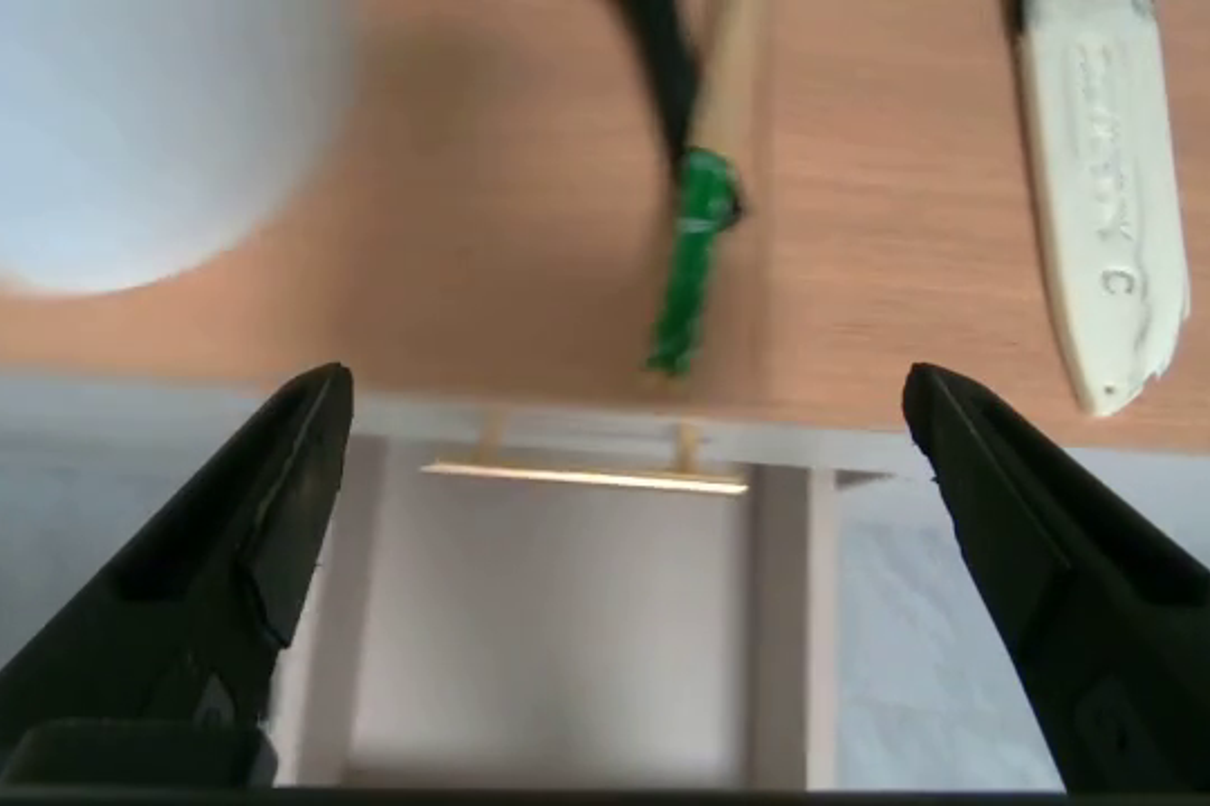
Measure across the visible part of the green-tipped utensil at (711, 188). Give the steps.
Real span ≈ 1.8 cm
Edge pixels: (682, 183), (739, 193)
Span in the image = √((739 - 682)² + (193 - 183)²) = 58 px
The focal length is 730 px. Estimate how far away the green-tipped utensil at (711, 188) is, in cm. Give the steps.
Depth = focal length × real span / span in the image = 730 × 1.8 / 58 = 22.7 cm
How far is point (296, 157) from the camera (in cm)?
22.5
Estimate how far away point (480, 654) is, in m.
0.593
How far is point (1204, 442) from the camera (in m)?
0.209
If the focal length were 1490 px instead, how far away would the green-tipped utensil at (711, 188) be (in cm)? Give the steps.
Depth = focal length × real span / span in the image = 1490 × 1.8 / 58 = 46.2 cm
